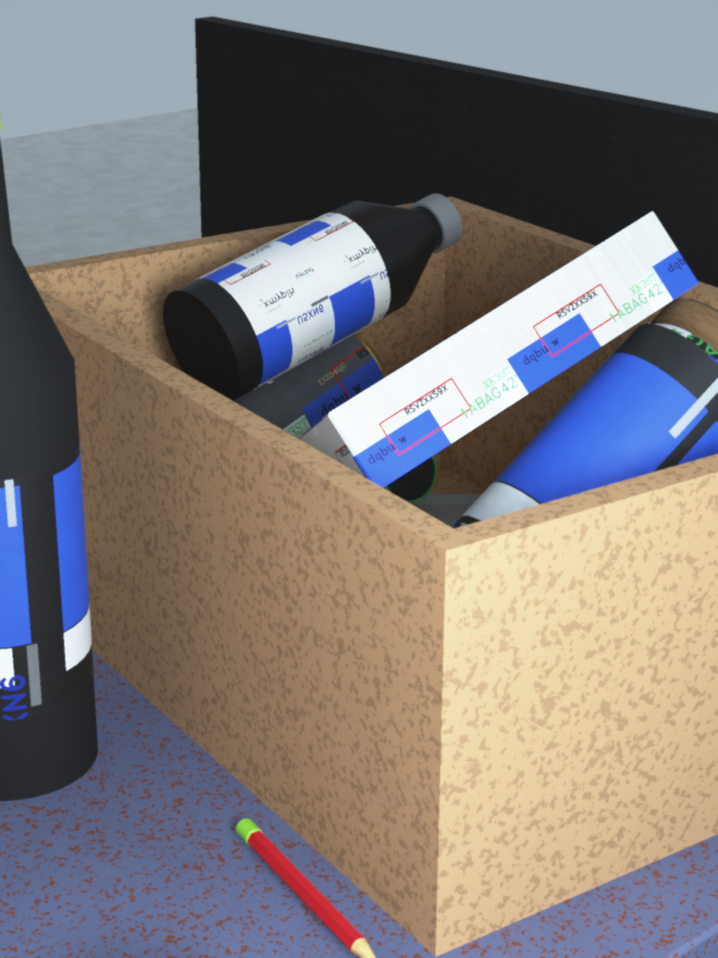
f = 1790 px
[request] Let me know the depth of the surface at (x=278, y=826). Report lengths in inches. Round it. Answer in a sentence.
[reply] The surface at (x=278, y=826) sits 30 inches from the camera.
[request] Is the camera more than 15 inches away from the bottle at pixel (x=304, y=291)? Reply YES or NO.
[reply] YES
[request] In this photo, does the surface at (x=105, y=672) lie less than 80 inches from the point the shot was taken from? Reply YES or NO.
[reply] YES
[request] Which sits further from the lens, the surface at (x=649, y=150) or the box at pixel (x=504, y=355)? Answer in a sentence.
[reply] In terms of distance to the camera, between the box at pixel (x=504, y=355) and the surface at (x=649, y=150) the larger belongs to the surface at (x=649, y=150).
[request] Which of the surface at (x=177, y=718) and the surface at (x=655, y=786) is at the front, depth-wise? Answer in a sentence.
[reply] Of the surface at (x=177, y=718) and the surface at (x=655, y=786), the lower depth value goes to the surface at (x=655, y=786).
